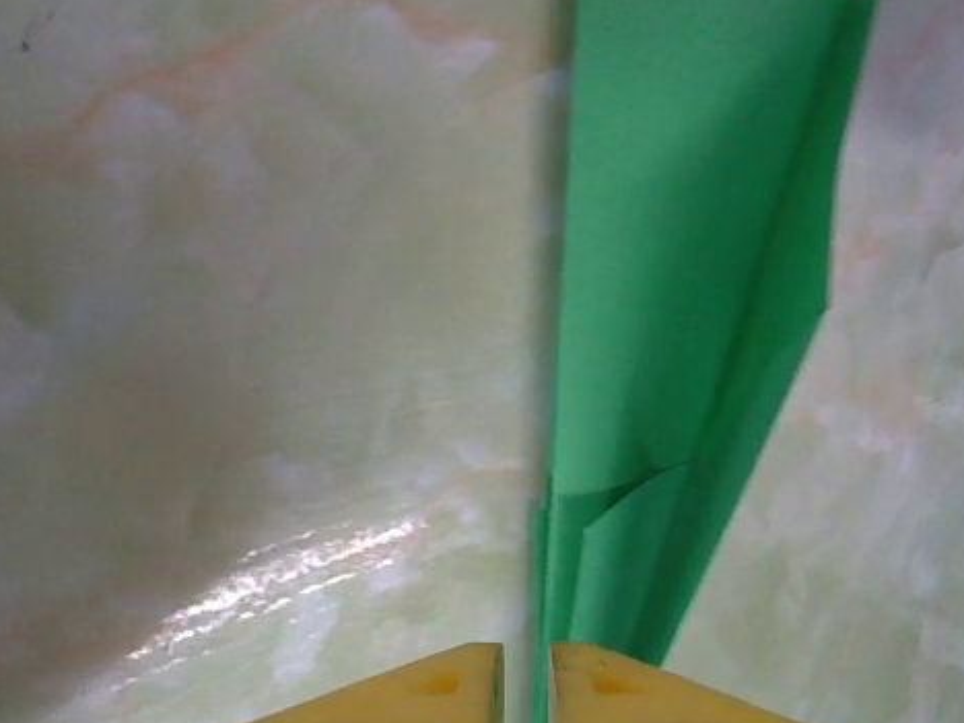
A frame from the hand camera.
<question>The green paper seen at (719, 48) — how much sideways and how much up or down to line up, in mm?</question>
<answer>34 millimetres right and 53 millimetres up</answer>
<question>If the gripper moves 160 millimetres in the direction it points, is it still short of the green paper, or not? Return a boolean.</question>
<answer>false</answer>
